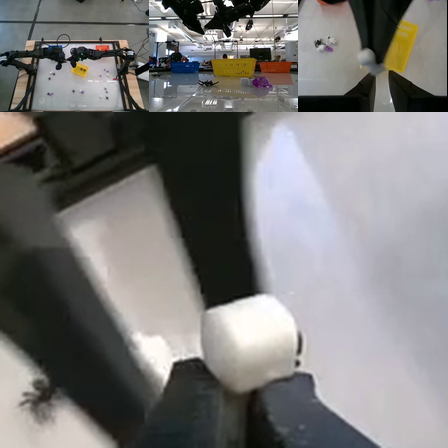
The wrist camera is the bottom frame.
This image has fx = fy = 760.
<question>Estimate how far from the lens the point at (169, 248) is.</question>
<answer>16.8 inches</answer>
<question>What distance separates the point at (164, 225) from the camera?</question>
<answer>17.3 inches</answer>
<question>The point at (255, 358) — depth?</question>
<answer>4.1 inches</answer>
<question>Does the point at (8, 185) fall at a range of less than 7 inches from the camera? Write 1 for yes and 0 for no.</question>
<answer>1</answer>
<question>Work out how far the point at (61, 426) is from the camera's viewpoint.</question>
<answer>14.8 inches</answer>
<question>Is the point at (75, 113) out past 8.7 inches from the camera? Write 1 for yes and 0 for no.</question>
<answer>1</answer>
<question>From the point at (171, 260), how far is the point at (75, 113)?</question>
<answer>4.4 inches</answer>
<question>What's the depth to the point at (171, 260)?</question>
<answer>16.5 inches</answer>
